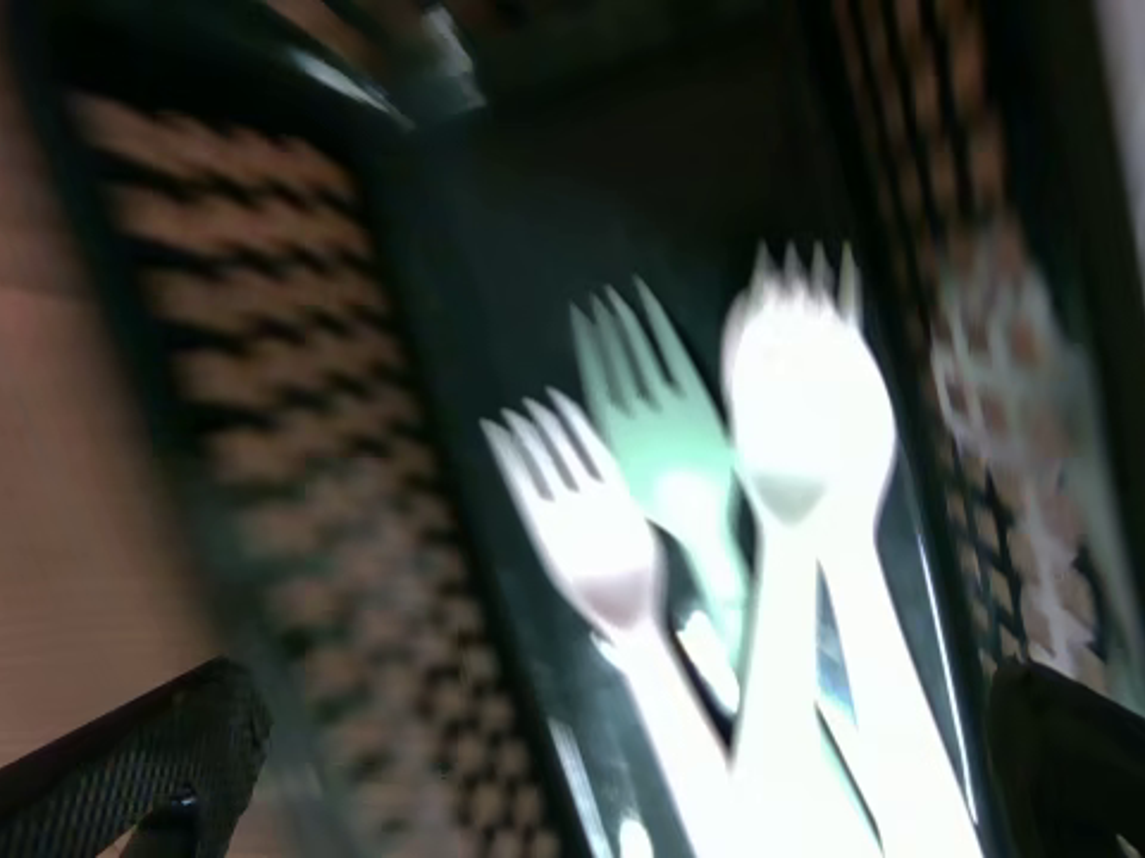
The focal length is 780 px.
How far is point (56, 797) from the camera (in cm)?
6.4
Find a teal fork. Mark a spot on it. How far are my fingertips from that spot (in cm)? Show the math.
Where the fingertips would meet: at (608, 705), depth ~ 9.5 cm
Teal fork: at (654, 415), depth ~ 18.2 cm
Forward = object depth - fingertip depth = 18.2 - 9.5 = 8.7 cm
Right of the fingertips ~ 1.0 cm
Down from the fingertips ~ -3.7 cm
Straight-line distance = sqrt(forward**2 + right**2 + down**2) = sqrt(8.7**2 + 1.0**2 + (-3.7)**2) = 9.5 cm
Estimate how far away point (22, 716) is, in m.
0.232
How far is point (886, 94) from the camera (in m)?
0.163
